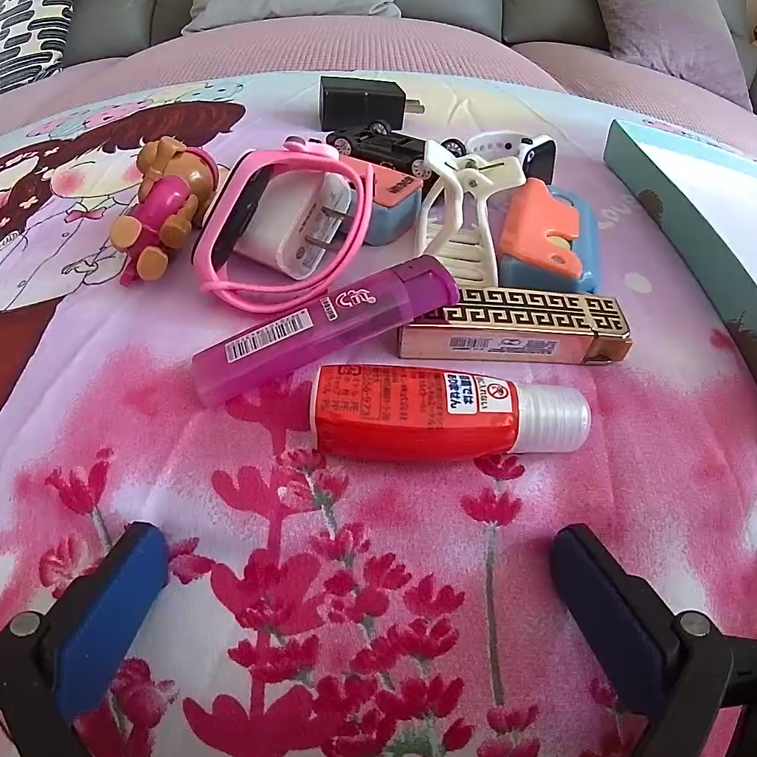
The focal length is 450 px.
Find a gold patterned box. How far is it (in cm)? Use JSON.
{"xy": [514, 327], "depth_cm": 13.3}
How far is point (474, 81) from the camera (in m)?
0.32
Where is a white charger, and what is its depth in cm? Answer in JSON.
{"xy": [284, 223], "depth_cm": 14.6}
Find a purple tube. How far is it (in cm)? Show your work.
Location: (322, 327)
Endpoints: (195, 384), (450, 272)
Size in the image = sqrt((450 - 195)^2 + (384 - 272)^2) = 279 px
Physical size ≈ 8.0 cm
Depth = focal length * physical size / size in the image = 450 * 8.0 / 279 = 12.9 cm
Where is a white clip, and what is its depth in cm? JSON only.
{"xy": [462, 215], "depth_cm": 14.3}
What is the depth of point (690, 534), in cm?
10.0
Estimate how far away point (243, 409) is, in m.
0.13
